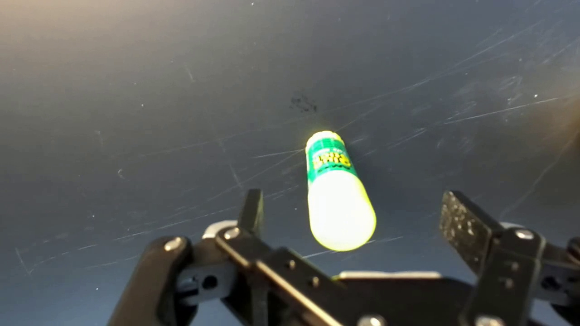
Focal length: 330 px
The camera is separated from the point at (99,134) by 25.9 centimeters.
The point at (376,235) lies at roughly 28.4 centimeters from the camera.
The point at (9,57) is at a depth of 24.1 centimeters.
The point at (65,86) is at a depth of 24.7 centimeters.
